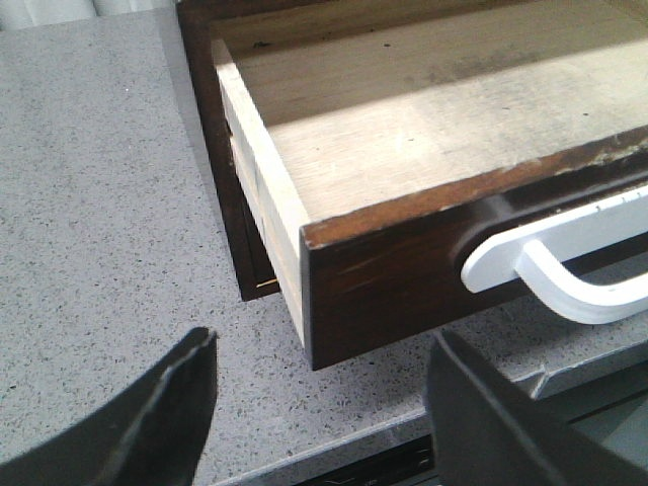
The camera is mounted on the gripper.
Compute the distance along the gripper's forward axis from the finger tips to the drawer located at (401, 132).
7.3 in
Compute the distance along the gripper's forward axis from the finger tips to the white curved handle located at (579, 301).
1.6 in
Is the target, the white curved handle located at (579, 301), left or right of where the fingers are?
Right
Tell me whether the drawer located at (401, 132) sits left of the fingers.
No
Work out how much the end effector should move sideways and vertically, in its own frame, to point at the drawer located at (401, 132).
1.8 in right and 0.8 in up
